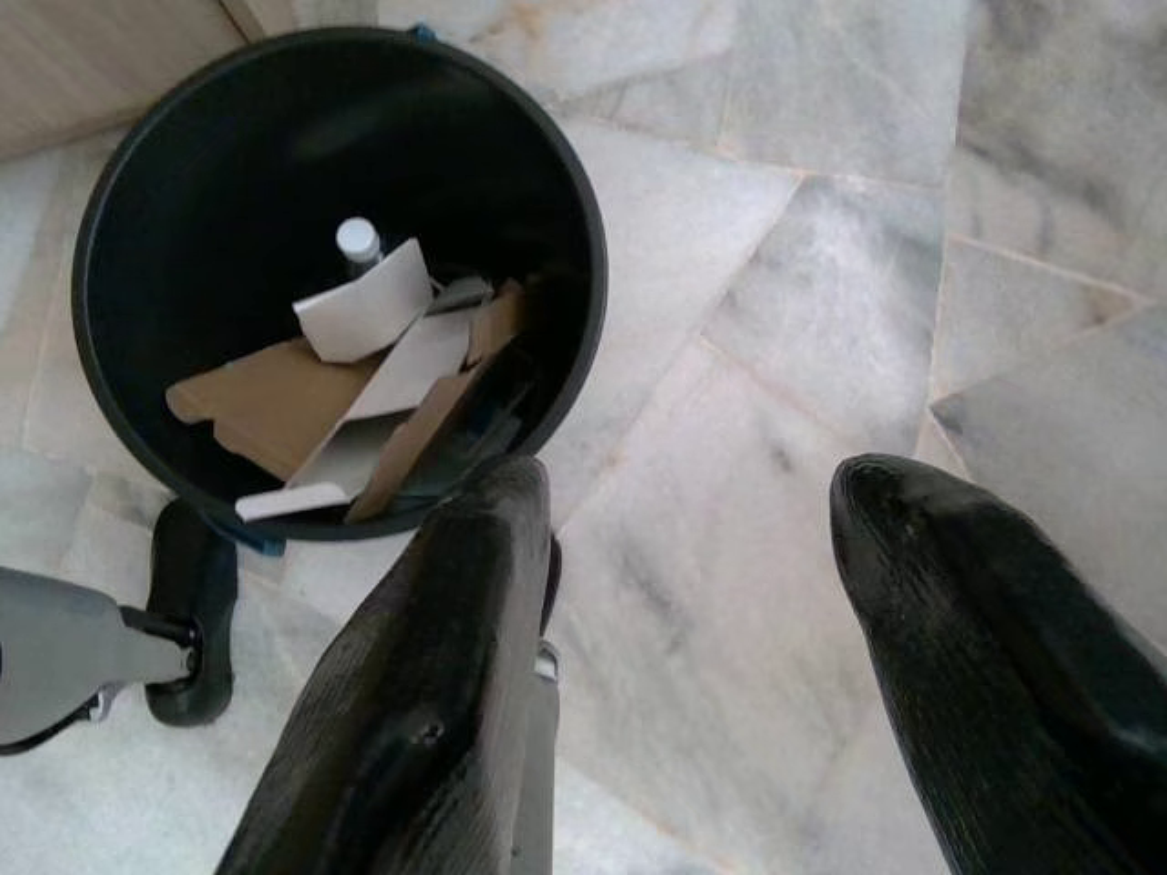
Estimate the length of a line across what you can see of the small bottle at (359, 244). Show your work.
Real size: about 3.6 cm
Edges: (347, 219), (370, 265)
Size in pixels = sqrt((370 - 347)^2 + (265 - 219)^2) = 51 px
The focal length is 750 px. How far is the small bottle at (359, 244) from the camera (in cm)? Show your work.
Distance from the camera = focal length * real size / size in pixels = 750 * 3.6 / 51 = 52.9 cm
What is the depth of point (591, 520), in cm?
67.8
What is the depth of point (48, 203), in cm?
71.7
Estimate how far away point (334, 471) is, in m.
0.417
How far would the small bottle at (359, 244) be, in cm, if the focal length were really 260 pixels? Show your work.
Distance from the camera = focal length * real size / size in pixels = 260 * 3.6 / 51 = 18.4 cm
